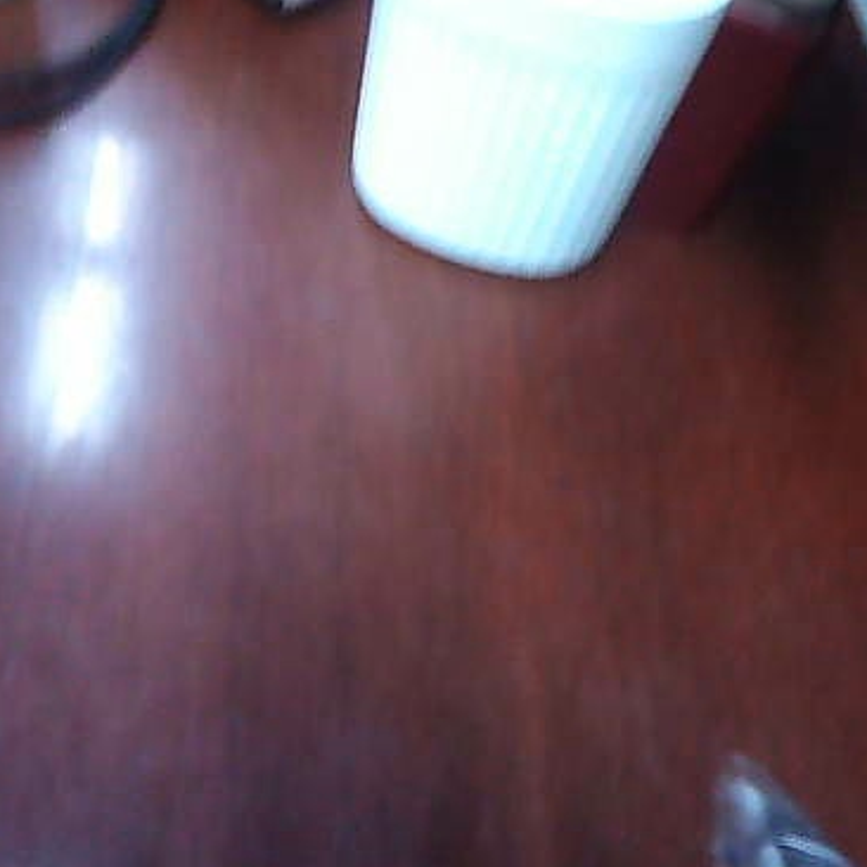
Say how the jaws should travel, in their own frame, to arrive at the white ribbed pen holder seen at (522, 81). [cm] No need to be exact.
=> Right by 3 centimetres, up by 2 centimetres, forward by 20 centimetres.
